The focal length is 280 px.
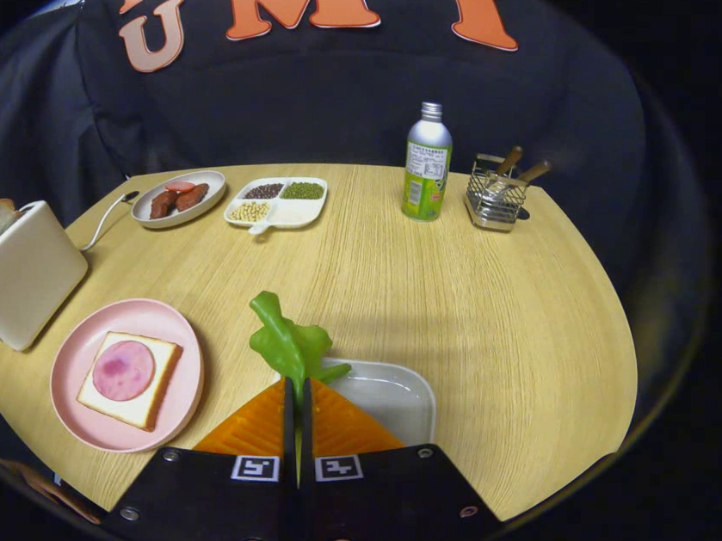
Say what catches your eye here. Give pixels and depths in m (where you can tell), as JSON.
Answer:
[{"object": "pink plate", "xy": [85, 410], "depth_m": 0.145}, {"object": "wire basket", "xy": [496, 199]}, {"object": "white tray", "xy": [399, 397], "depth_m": 0.215}, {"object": "bottle", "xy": [427, 165], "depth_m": 0.341}, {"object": "oval dish", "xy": [150, 212], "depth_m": 0.435}, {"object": "divided dish", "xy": [300, 214], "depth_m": 0.405}]

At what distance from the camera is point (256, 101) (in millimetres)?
555

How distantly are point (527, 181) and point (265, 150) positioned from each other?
2.109ft

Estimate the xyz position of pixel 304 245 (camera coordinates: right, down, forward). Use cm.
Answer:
(-7.6, -3.9, 37.4)

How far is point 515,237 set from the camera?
0.399 metres

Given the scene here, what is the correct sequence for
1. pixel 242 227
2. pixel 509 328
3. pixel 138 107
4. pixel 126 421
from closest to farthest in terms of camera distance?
pixel 126 421 < pixel 509 328 < pixel 242 227 < pixel 138 107

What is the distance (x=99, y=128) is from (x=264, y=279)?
1.131 m

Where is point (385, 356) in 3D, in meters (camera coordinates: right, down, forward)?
(0.026, 0.093, 0.258)

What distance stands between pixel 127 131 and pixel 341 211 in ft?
3.340

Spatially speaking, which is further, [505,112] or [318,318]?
[505,112]

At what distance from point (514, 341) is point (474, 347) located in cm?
5.3

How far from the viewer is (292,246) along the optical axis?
0.373m

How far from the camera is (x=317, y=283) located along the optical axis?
0.326 meters

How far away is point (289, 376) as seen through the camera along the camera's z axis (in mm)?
143

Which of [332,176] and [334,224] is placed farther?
[332,176]

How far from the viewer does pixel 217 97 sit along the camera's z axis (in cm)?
55.2

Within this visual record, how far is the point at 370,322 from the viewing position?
28.8 centimetres

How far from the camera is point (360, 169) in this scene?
1.804 feet
